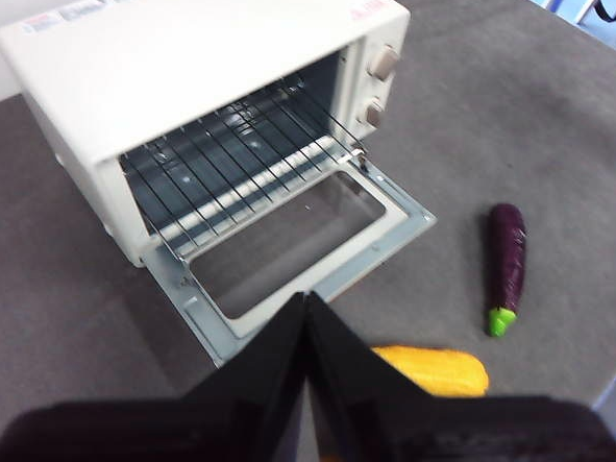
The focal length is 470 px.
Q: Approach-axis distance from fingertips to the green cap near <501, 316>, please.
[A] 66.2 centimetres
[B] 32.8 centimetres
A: [B] 32.8 centimetres
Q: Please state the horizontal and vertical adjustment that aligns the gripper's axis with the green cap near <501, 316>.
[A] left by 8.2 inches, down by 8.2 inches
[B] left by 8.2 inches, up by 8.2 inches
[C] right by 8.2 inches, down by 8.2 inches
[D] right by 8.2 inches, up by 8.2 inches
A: [C] right by 8.2 inches, down by 8.2 inches
